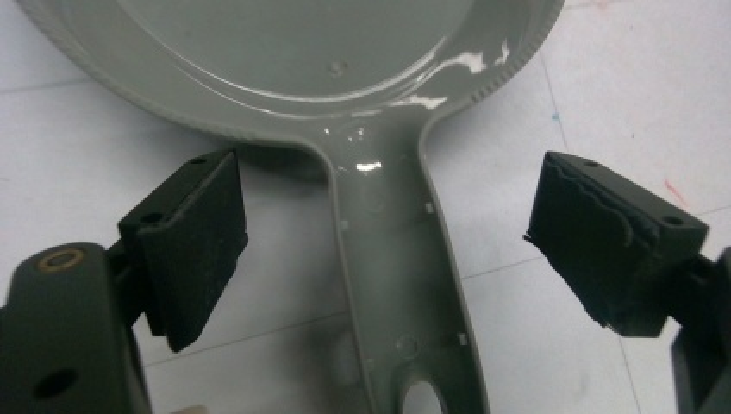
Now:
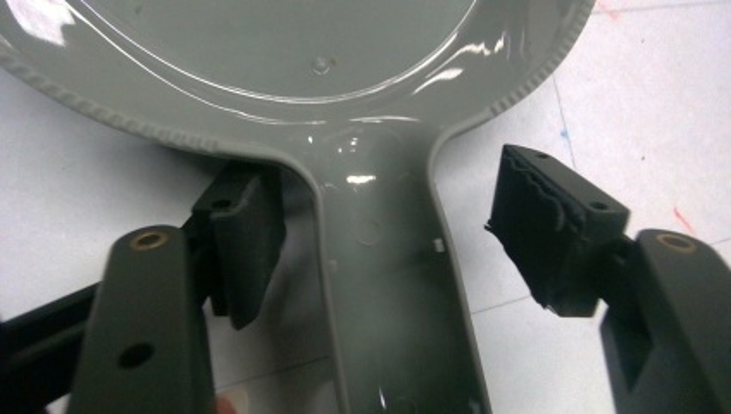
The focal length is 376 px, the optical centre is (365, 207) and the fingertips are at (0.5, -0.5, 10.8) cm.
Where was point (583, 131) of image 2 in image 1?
[574, 114]
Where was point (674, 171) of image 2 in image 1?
[665, 147]
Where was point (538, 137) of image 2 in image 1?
[531, 121]
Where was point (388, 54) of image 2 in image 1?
[392, 54]
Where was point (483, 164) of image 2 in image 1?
[479, 146]
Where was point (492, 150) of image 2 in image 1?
[488, 136]
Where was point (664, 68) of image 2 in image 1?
[654, 52]
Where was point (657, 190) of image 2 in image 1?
[648, 165]
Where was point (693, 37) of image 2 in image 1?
[684, 21]
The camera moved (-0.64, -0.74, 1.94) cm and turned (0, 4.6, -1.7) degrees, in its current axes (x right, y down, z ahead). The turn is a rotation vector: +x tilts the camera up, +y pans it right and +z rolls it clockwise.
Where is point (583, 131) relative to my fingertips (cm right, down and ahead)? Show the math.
Same point in image 1: (574, 114)
Lens distortion: small
Without the rotation = (574, 114) rotated by (0, -4.6, 1.7) degrees = (539, 123)
Parallax in x = 539 - 583 = -44 px
Pixels from centre = 539 - 365 = 174 px
Depth = (focal length * move right - pixels from centre * move ahead) / parallax = (376 * (-0.64) - 174 * 1.94) / (-44) = (-240.64 - 337.56) / (-44) = -578.2 / (-44) = 13.1 cm
Right of the camera = (x - centre x) * depth / focal length = (583 - 365) * 13.1 / 376 = 7.6 cm
Down from the camera = (y - centre y) * depth / focal length = (131 - 207) * 13.1 / 376 = -2.6 cm
From the fingertips = (right, down, depth) - fingertips = (7.6, -2.6, 13.1) - (0.5, -0.5, 10.8) = (7.1, -2.1, 2.3) cm
Would closing now pinch that exact spot? no
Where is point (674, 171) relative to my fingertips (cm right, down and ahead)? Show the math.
Same point in image 1: (665, 147)
Lens distortion: small
Without the rotation = (665, 147) rotated by (0, -4.6, 1.7) degrees = (620, 158)
Parallax in x = 620 - 674 = -54 px
Pixels from centre = 620 - 365 = 255 px
Depth = (focal length * move right - pixels from centre * move ahead) / parallax = (376 * (-0.64) - 255 * 1.94) / (-54) = (-240.64 - 494.7) / (-54) = -735.34 / (-54) = 13.6 cm
Right of the camera = (x - centre x) * depth / focal length = (674 - 365) * 13.6 / 376 = 11.2 cm
Down from the camera = (y - centre y) * depth / focal length = (171 - 207) * 13.6 / 376 = -1.3 cm
From the fingertips = (right, down, depth) - fingertips = (11.2, -1.3, 13.6) - (0.5, -0.5, 10.8) = (10.7, -0.8, 2.8) cm
Would closing now pinch that exact spot? no
